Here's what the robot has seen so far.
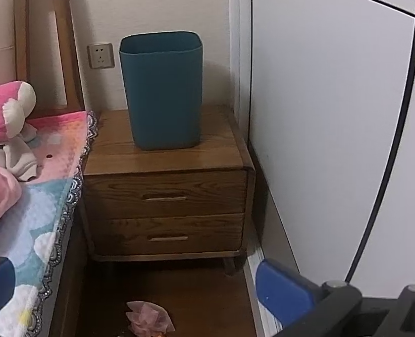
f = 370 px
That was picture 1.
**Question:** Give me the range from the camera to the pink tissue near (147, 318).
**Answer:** ~42.1 inches

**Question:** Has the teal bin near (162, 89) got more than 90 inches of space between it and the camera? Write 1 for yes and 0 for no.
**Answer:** 0

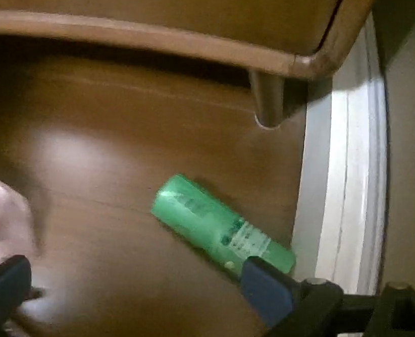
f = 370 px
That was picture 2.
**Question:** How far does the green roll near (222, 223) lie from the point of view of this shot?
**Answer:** ~13.6 inches

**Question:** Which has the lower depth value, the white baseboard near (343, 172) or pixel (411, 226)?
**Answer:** pixel (411, 226)

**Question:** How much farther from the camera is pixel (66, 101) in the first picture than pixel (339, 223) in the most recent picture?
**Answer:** 32.7 inches

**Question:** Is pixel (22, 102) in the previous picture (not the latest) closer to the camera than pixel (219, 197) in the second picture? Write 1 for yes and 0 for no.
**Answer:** 0

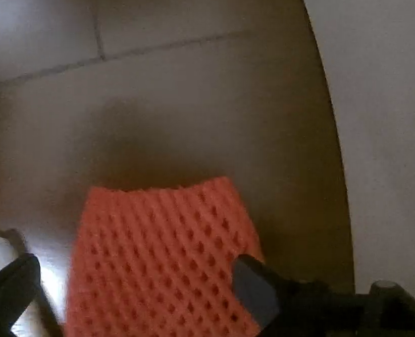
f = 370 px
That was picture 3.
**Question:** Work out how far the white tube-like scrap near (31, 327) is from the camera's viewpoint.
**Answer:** ~7.3 inches

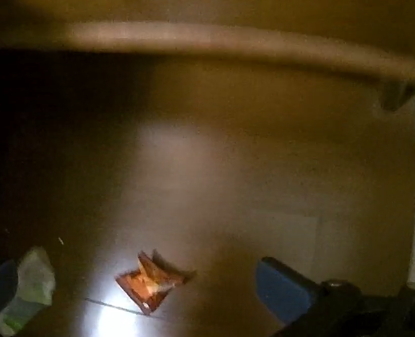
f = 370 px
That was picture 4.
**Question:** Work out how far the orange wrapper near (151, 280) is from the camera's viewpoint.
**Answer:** ~15.8 inches

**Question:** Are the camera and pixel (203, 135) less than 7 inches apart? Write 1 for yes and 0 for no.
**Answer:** 0

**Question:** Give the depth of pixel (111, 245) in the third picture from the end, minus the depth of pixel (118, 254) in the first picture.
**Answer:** -31.3 inches

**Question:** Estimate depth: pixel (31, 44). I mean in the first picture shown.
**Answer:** ~42.3 inches

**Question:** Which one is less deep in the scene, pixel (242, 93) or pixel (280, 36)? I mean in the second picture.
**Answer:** pixel (280, 36)

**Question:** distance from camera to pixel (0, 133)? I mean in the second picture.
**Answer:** ~15.8 inches

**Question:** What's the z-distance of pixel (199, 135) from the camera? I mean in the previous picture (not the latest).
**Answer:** ~7.5 inches

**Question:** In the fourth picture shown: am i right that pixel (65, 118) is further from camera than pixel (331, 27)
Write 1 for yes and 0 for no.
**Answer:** 1

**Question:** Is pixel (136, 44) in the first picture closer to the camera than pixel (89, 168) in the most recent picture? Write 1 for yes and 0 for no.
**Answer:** 0

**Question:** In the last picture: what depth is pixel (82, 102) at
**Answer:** ~17.9 inches

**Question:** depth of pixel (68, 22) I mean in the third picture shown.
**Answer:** ~7.3 inches

